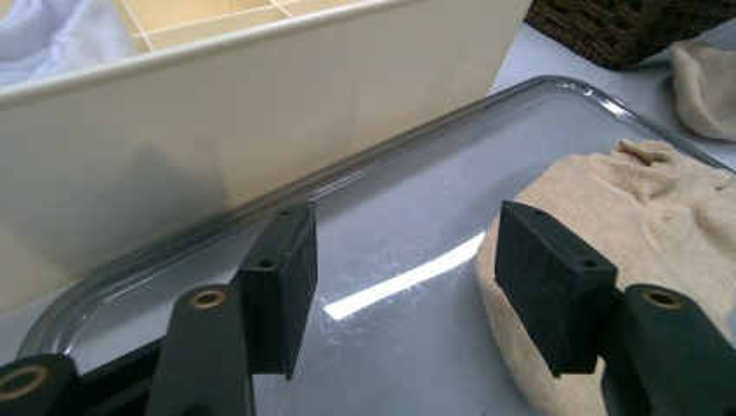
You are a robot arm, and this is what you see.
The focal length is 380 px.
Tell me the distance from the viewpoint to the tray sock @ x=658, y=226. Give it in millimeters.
148
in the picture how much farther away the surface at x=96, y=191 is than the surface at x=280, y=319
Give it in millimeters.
37
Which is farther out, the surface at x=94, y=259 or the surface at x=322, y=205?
surface at x=322, y=205
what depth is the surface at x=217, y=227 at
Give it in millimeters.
145
